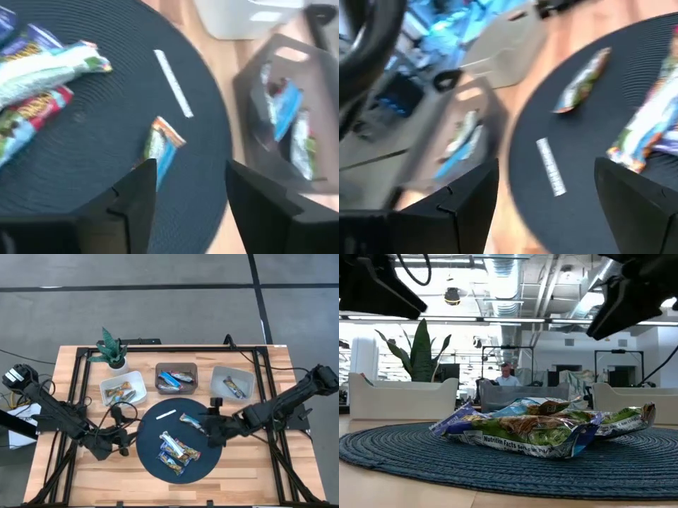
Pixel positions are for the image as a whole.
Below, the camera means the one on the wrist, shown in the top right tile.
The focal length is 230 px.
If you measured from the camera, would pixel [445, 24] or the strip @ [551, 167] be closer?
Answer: strip @ [551, 167]
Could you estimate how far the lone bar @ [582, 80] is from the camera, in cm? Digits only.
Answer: 33.8
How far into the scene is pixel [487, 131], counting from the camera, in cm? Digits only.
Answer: 36.6
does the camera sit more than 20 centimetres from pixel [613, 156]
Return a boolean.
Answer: True
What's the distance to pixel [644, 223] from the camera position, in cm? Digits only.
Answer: 6.4
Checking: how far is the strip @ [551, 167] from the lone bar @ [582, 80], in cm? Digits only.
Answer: 14.2
